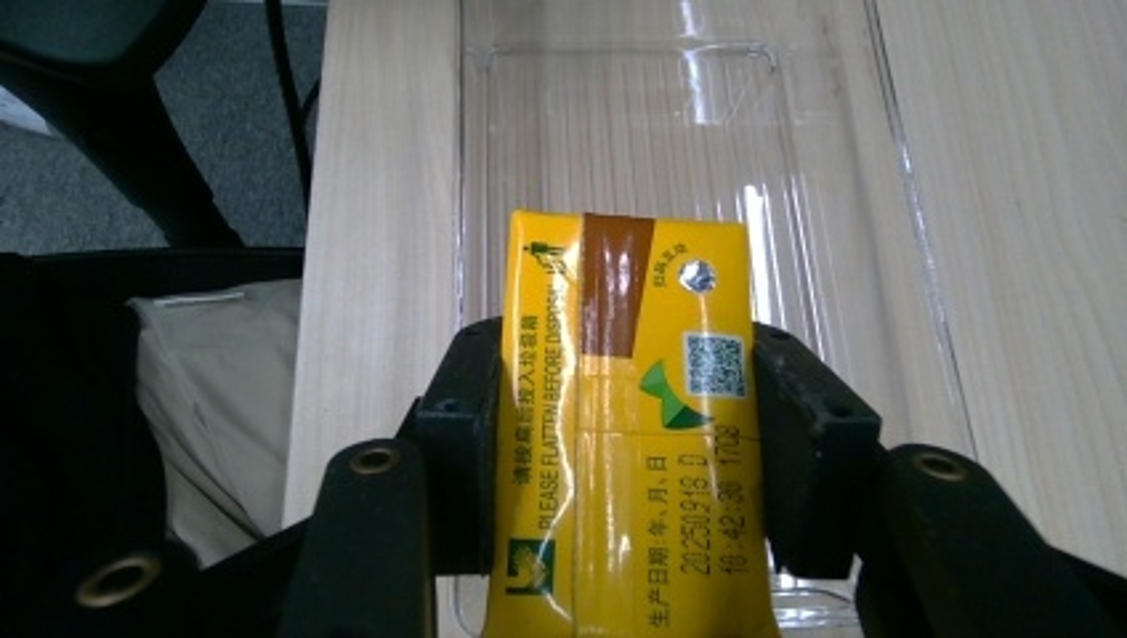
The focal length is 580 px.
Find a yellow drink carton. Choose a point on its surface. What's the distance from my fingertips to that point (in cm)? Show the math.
Where the fingertips would meet: at (608, 363), depth ≈ 11.2 cm
Yellow drink carton: at (625, 410), depth ≈ 7.4 cm
Ahead = object depth - fingertip depth = 7.4 - 11.2 = -3.8 cm
Right of the fingertips ≈ -0.1 cm
Down from the fingertips ≈ 0.3 cm
Distance = √(ahead² + right² + down²) = √((-3.8)² + (-0.1)² + 0.3²) = 3.8 cm
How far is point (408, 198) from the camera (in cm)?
26.8
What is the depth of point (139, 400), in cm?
32.1
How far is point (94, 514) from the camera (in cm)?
27.4
